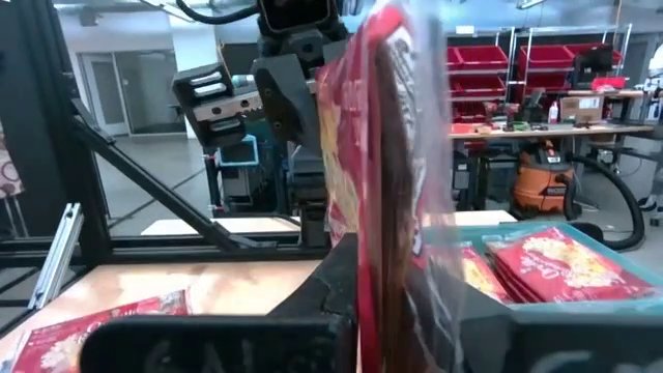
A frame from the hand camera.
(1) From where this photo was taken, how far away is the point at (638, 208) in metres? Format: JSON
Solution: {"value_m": 2.37}
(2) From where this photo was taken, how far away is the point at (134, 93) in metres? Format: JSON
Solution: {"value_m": 4.19}
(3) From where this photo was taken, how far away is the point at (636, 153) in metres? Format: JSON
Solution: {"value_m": 2.89}
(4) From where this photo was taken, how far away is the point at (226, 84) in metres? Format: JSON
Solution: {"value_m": 0.23}
